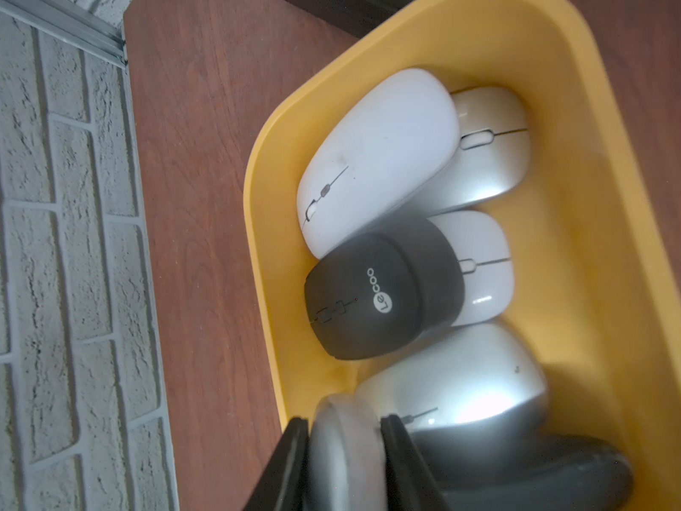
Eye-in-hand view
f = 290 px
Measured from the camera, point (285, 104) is 156 mm away.
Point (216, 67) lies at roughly 301 mm from the camera.
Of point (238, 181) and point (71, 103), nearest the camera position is point (238, 181).
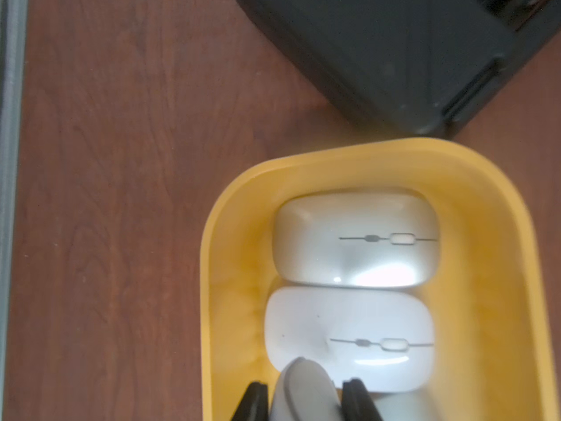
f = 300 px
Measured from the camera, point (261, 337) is 218 mm away.
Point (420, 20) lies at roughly 154 mm from the camera.
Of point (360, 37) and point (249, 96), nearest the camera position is point (360, 37).
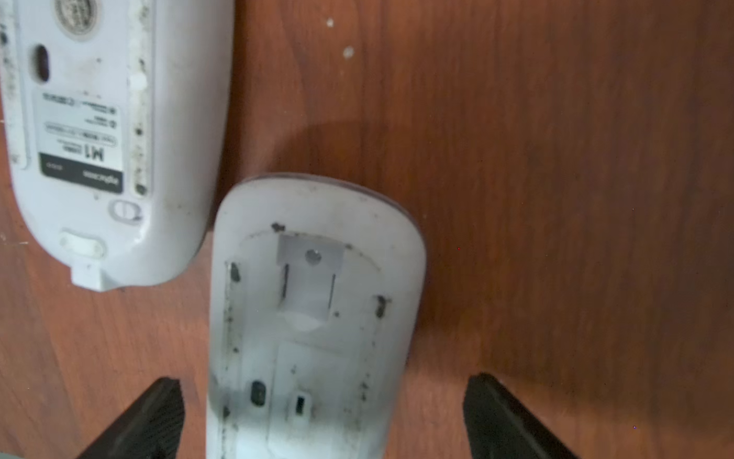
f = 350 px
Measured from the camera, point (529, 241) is 102 mm away.
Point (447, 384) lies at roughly 123 mm from the camera.
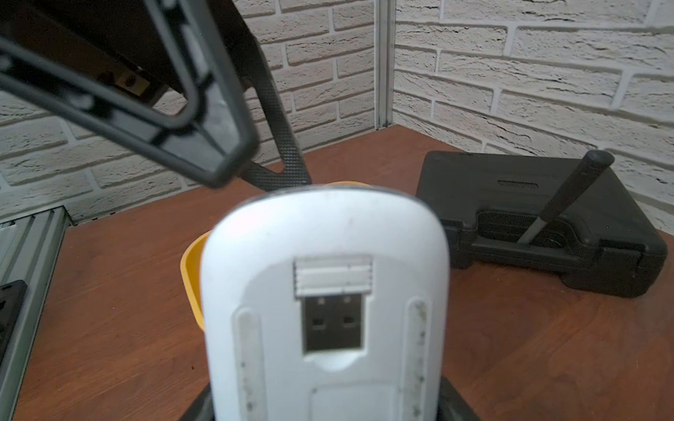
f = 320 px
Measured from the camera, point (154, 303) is 370 mm away.
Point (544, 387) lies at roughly 264 mm from the camera.
